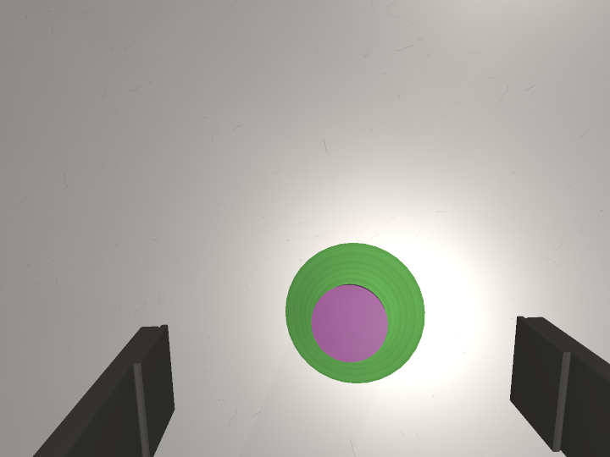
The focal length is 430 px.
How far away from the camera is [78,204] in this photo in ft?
1.199

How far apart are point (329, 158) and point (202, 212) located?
111mm

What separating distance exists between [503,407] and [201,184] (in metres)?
0.280

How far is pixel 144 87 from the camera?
367 millimetres

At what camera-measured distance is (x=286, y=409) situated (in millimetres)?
323

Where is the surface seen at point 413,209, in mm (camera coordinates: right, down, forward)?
(82, -14, 324)

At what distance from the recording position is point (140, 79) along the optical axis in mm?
368

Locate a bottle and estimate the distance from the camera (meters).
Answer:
[355,312], 0.169 meters

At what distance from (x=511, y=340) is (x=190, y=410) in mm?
245

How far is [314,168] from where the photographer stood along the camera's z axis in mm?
338

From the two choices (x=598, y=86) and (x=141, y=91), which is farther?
(x=141, y=91)

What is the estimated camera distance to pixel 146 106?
36.5 centimetres

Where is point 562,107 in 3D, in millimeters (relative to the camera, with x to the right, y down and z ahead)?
(188, -89, 315)

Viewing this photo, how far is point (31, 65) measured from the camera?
1.266ft

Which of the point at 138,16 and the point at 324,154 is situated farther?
the point at 138,16

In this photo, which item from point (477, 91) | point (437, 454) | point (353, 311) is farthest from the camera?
point (477, 91)

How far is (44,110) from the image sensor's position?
379mm

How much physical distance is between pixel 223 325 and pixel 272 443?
0.311 ft
